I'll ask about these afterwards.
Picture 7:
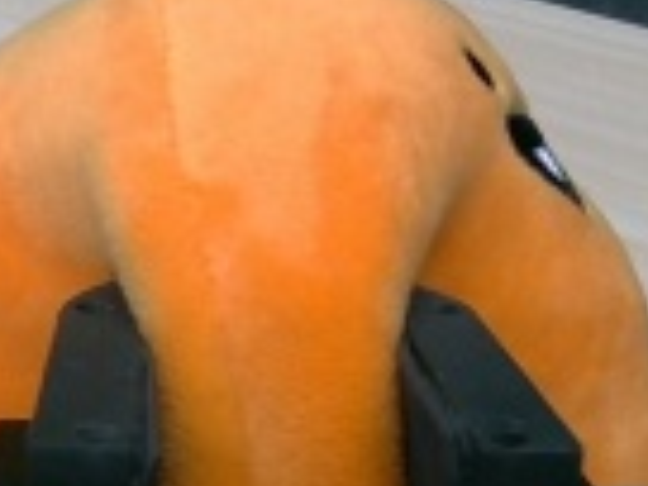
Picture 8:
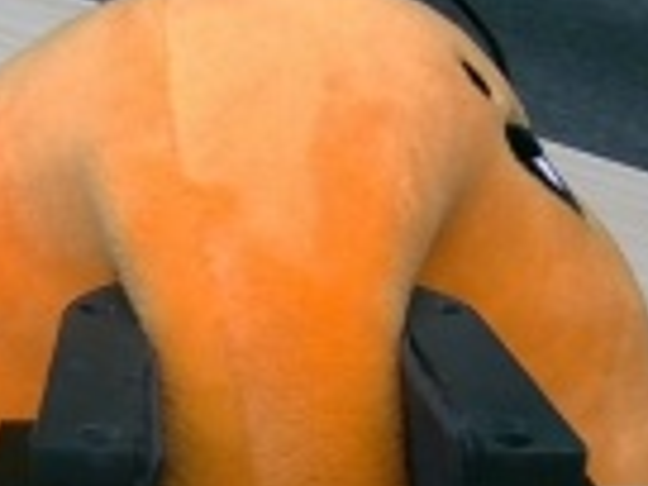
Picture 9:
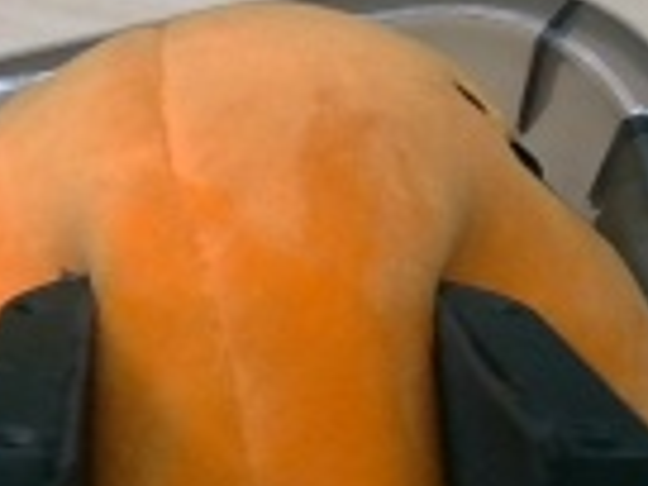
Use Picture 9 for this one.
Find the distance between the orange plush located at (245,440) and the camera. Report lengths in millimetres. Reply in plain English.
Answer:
It's 88 mm away.
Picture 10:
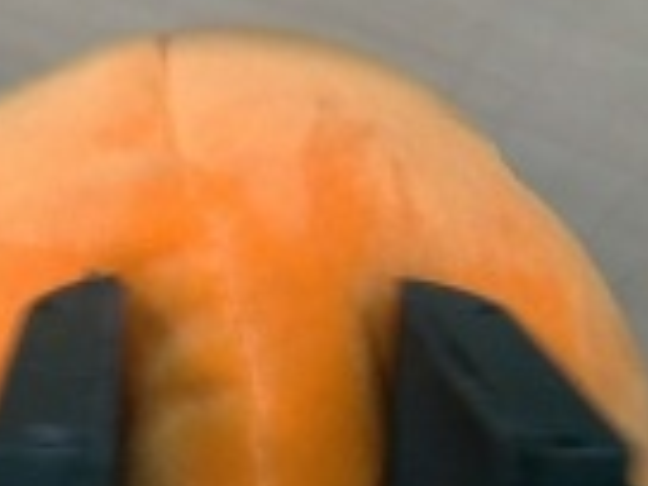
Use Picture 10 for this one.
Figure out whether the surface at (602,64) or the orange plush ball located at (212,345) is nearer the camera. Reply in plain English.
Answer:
The orange plush ball located at (212,345) is closer.
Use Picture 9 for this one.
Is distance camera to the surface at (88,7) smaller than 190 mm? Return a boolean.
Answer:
False
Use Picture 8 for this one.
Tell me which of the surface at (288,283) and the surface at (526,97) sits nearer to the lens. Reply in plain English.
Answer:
Closer: the surface at (288,283)
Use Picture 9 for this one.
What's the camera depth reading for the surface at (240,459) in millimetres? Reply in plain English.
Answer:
88 mm from the camera.
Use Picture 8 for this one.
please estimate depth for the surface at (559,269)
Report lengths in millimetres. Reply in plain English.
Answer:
I'd estimate 117 mm.
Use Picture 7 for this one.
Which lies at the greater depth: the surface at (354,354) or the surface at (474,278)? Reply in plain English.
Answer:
I think the surface at (474,278).
